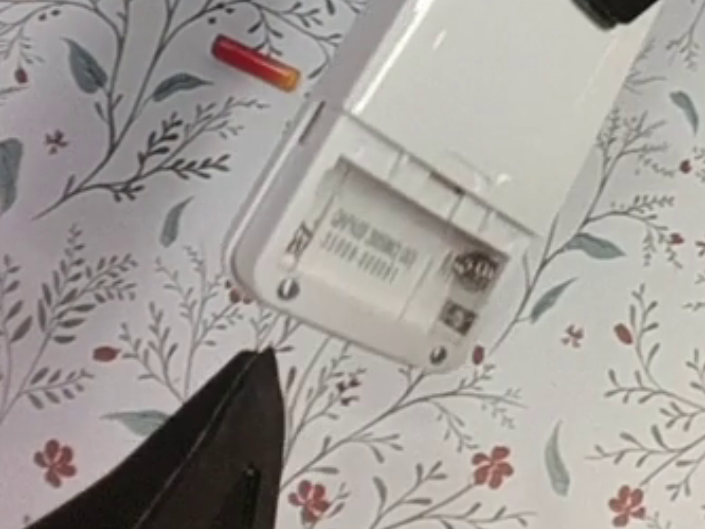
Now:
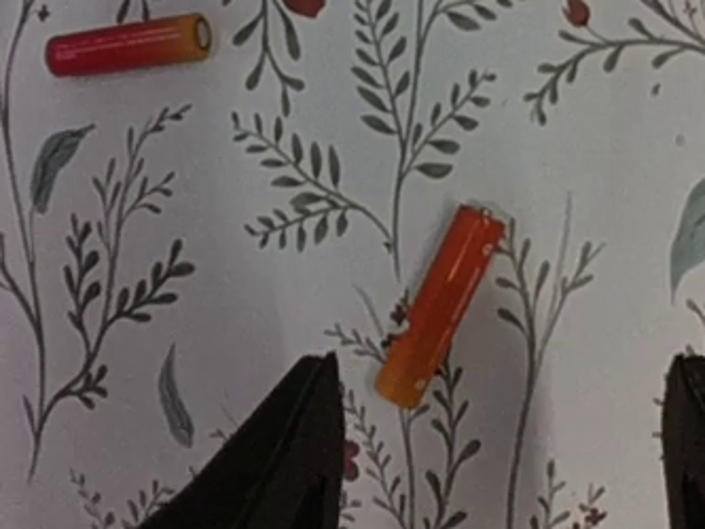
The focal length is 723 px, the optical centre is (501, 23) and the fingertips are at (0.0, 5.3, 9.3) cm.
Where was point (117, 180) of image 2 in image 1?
[211, 113]
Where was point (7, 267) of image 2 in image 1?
[113, 111]
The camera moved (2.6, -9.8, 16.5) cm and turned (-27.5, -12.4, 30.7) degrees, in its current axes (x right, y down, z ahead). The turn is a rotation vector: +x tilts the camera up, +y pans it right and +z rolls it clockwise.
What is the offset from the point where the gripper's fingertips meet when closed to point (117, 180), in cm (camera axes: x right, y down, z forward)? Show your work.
Match in image 1: (211, 113)
Lens distortion: large, but it has little effect on this depth
Without the rotation = (211, 113) rotated by (27.5, 12.4, -30.7) degrees = (365, -131)
Shift in y = -131 - 180 = -311 px
Pixels from centre = -131 - 23 = -154 px
Depth = (focal length × move down - pixels from centre × move ahead) / shift = (723 × (-9.8) - (-154) × 16.5) / (-311) = (-7085.4 - (-2541)) / (-311) = -4544.4 / (-311) = 14.6 cm
Right of the camera ≈ -8.7 cm
Down from the camera ≈ 3.6 cm
Offset = (right, down, depth) - fingertips = (-8.7, 3.6, 14.6) - (0.0, 5.3, 9.3) = (-8.7, -1.7, 5.3) cm
Would the fingertips close on that exact spot? no
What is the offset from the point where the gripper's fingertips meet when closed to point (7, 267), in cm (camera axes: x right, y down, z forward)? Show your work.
Match in image 1: (113, 111)
Lens distortion: large, but it has little effect on this depth
Without the rotation = (113, 111) rotated by (27.5, 12.4, -30.7) degrees = (293, -87)
Shift in y = -87 - 267 = -354 px
Pixels from centre = -87 - 23 = -110 px
Depth = (focal length × move down - pixels from centre × move ahead) / shift = (723 × (-9.8) - (-110) × 16.5) / (-354) = (-7085.4 - (-1815)) / (-354) = -5270.4 / (-354) = 14.9 cm
Right of the camera ≈ -12.7 cm
Down from the camera ≈ 6.3 cm
Offset = (right, down, depth) - fingertips = (-12.7, 6.3, 14.9) - (0.0, 5.3, 9.3) = (-12.7, 1.0, 5.6) cm
Would the fingertips close on that exact spot? no
